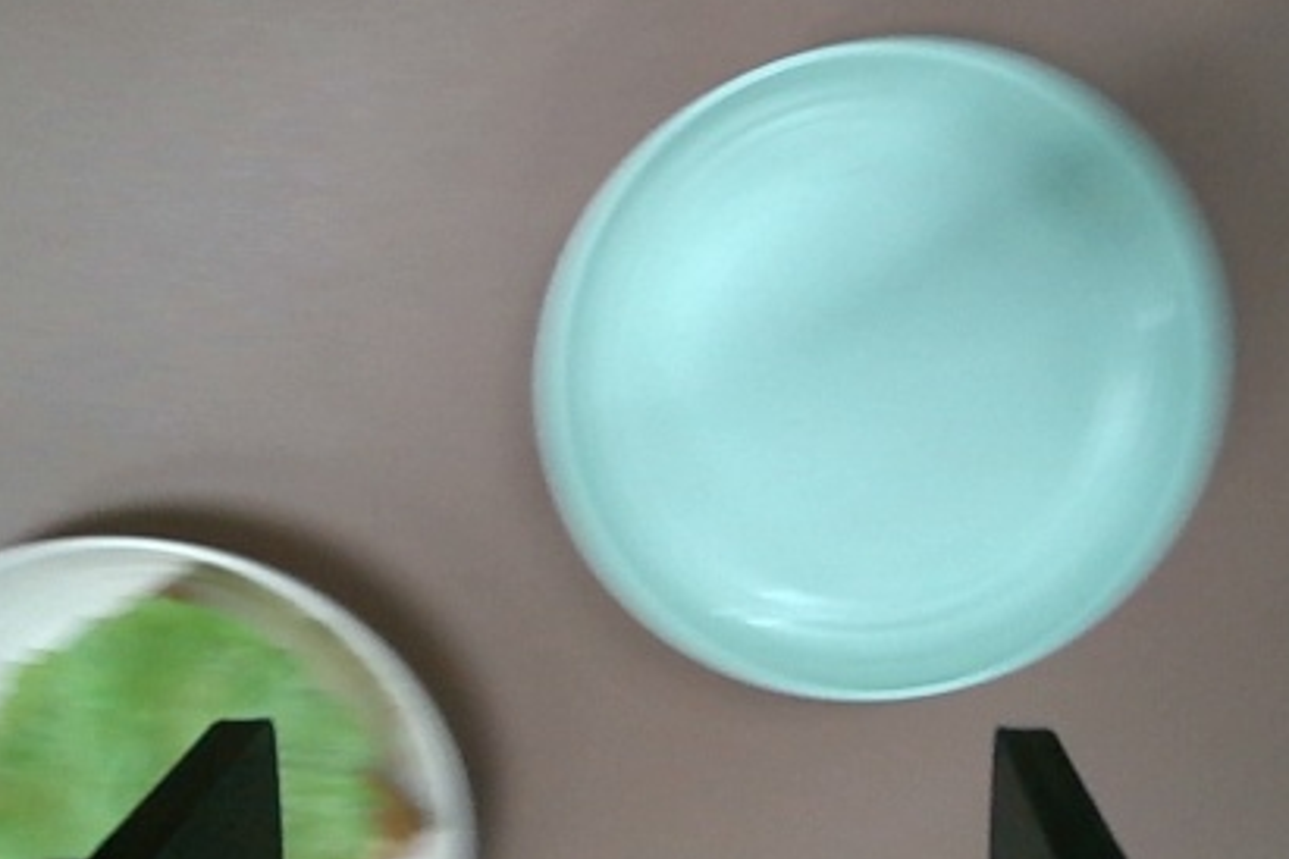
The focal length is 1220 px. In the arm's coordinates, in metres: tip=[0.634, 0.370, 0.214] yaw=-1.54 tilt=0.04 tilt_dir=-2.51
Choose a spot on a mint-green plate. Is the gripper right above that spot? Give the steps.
Mint-green plate: at (885, 362)
Going straight down, the gripper lands at: (669, 403)
Offset right in the picture ≈ 0.067 m
Offset up in the picture ≈ 0.011 m
Picture right, in the arm's axes = (cos(yaw), sin(yaw)) = (cos(-1.54), sin(-1.54)) = (0.031, -1.000)
Picture up, in the arm's axes = (-sin(yaw), cos(yaw)) = (1.000, 0.031)
Move = offset right · picture right + offset up · picture up = 0.067 · (0.031, -1.000) + 0.011 · (1.000, 0.031) = (0.013, -0.067) m
Goal = tip + move = (0.634, 0.370) + (0.013, -0.067) = (0.647, 0.303) m
Distance to move = √(0.013² + (-0.067)²) = 0.068 m
Lined up (within 0.02 m)? 0.068 ≥ 0.02, so no
